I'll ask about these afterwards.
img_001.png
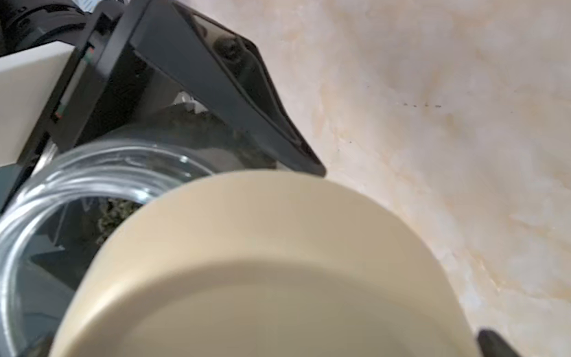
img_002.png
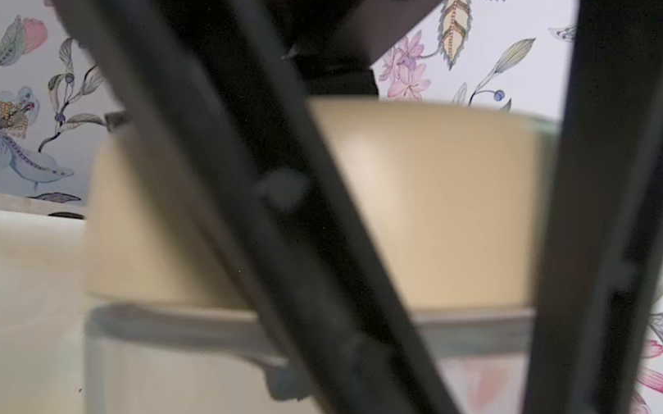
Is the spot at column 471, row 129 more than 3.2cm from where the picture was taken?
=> Yes
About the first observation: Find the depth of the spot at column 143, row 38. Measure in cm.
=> 15.7cm
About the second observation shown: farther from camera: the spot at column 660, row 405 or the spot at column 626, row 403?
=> The spot at column 660, row 405
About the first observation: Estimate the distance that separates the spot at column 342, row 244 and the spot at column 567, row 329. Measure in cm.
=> 29.9cm
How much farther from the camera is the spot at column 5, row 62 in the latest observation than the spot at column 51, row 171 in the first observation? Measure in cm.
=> 54.8cm
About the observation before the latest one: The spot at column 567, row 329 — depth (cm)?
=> 31.6cm
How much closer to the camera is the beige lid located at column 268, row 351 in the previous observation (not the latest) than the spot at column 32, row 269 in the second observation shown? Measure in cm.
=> 16.7cm
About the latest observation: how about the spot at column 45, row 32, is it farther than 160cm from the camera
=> No
